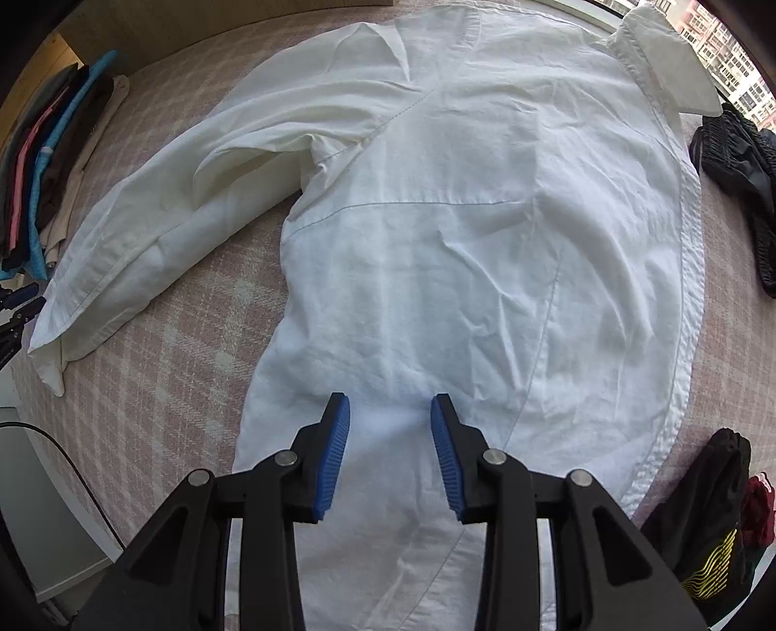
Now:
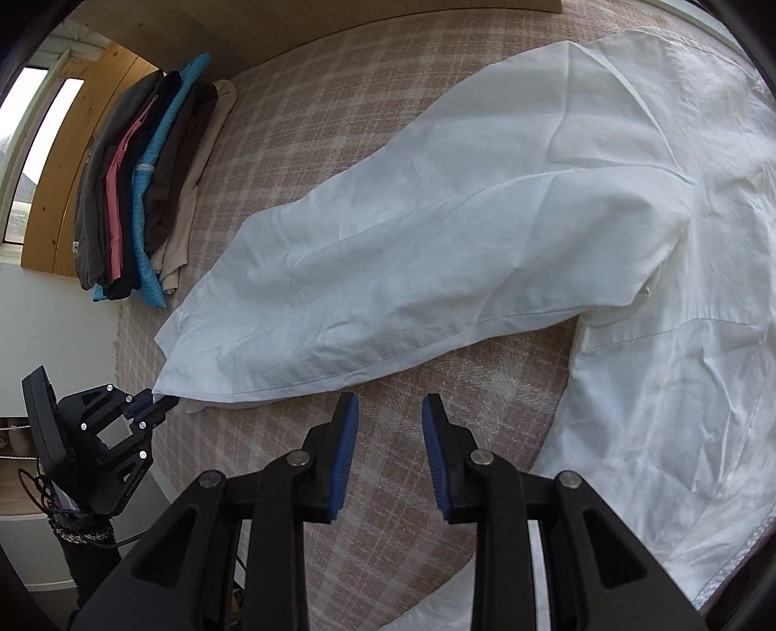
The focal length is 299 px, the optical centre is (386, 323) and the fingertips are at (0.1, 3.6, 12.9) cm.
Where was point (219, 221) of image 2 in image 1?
[91, 198]
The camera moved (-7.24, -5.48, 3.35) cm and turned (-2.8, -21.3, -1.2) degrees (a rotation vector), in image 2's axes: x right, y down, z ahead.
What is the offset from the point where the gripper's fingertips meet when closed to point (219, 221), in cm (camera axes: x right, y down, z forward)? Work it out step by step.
Same point in image 1: (91, 198)
Lens distortion: too large to triangulate
Depth by eye ≈ 24.0 cm
Right of the camera ≈ -15.9 cm
Down from the camera ≈ -9.6 cm
From the fingertips = (right, down, depth) - fingertips = (-15.9, -9.6, 24.0) - (0.1, 3.6, 12.9) = (-16.0, -13.2, 11.1) cm
Between the fingers? no
